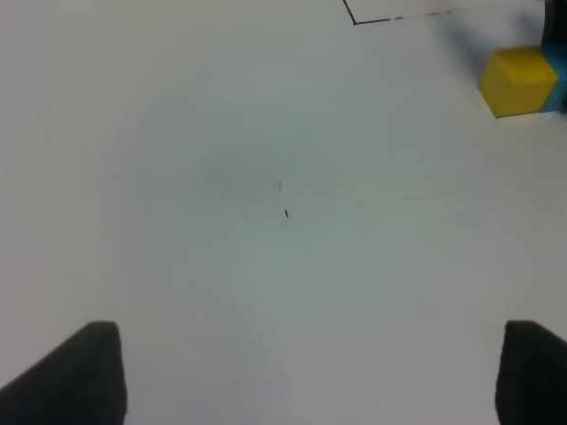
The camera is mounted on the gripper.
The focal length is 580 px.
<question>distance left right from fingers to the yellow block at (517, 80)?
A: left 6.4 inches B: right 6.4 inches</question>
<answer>B</answer>
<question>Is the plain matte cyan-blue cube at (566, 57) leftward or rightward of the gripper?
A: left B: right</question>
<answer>B</answer>
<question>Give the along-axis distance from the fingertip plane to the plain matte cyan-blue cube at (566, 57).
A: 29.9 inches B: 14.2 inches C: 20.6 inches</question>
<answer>B</answer>
